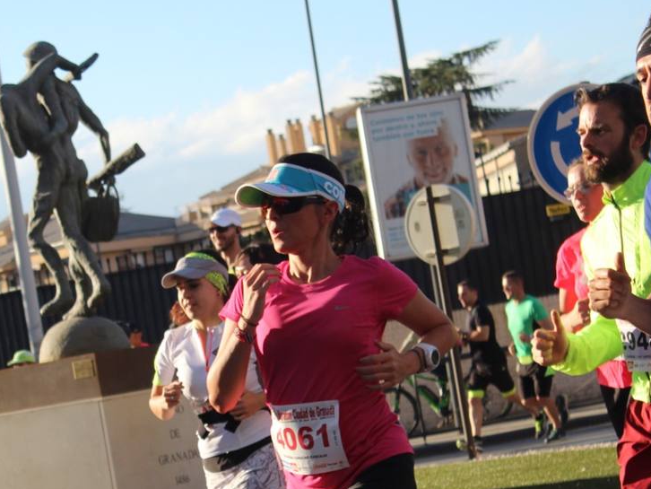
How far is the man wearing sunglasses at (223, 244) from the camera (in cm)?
826.6
